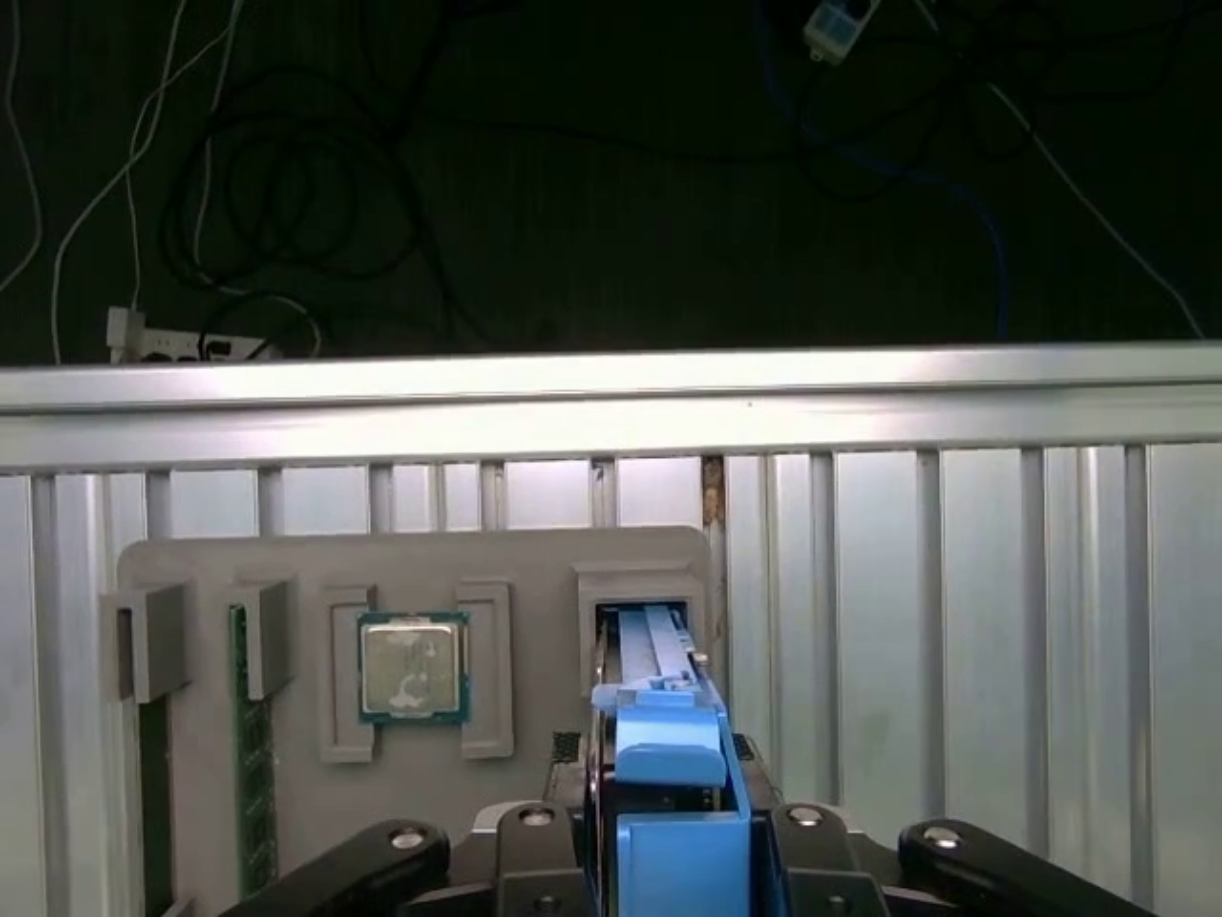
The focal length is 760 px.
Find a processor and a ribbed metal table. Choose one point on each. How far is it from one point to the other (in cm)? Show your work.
Processor: at (411, 667), depth ≈ 25.4 cm
Ribbed metal table: at (957, 612), depth ≈ 28.0 cm
Gap in the image plane ≈ 19.7 cm
Depth gap = 28.0 - 25.4 = 2.6 cm
Distance = sqrt(gap in the image plane^2 + depth gap^2) = sqrt(19.7^2 + 2.6^2) = 19.9 cm
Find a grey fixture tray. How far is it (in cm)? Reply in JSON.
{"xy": [535, 572], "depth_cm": 26.6}
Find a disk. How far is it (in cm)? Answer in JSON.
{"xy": [663, 736], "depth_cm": 12.4}
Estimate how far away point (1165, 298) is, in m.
1.132
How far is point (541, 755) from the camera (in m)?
0.266
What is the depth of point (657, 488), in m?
0.276
